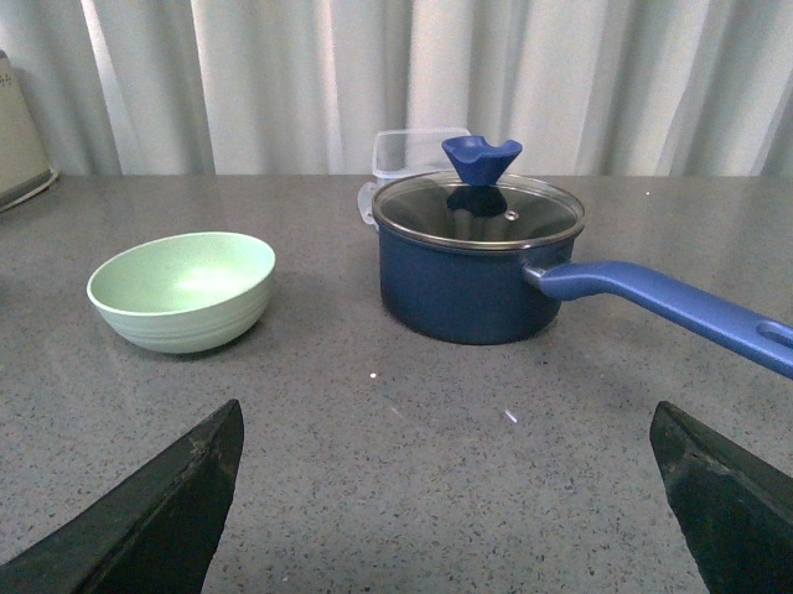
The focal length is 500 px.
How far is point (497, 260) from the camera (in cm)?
34.1
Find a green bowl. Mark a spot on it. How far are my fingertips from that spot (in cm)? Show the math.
Where the fingertips would meet: pixel (435, 413), depth ≈ 10.0 cm
Green bowl: pixel (184, 291), depth ≈ 43.2 cm
Forward = object depth - fingertip depth = 43.2 - 10.0 = 33.2 cm
Right of the fingertips ≈ -19.5 cm
Down from the fingertips ≈ -3.3 cm
Straight-line distance = sqrt(forward^2 + right^2 + down^2) = sqrt(33.2^2 + (-19.5)^2 + (-3.3)^2) = 38.6 cm
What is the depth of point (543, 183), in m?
0.425
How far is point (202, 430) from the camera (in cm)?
8.7
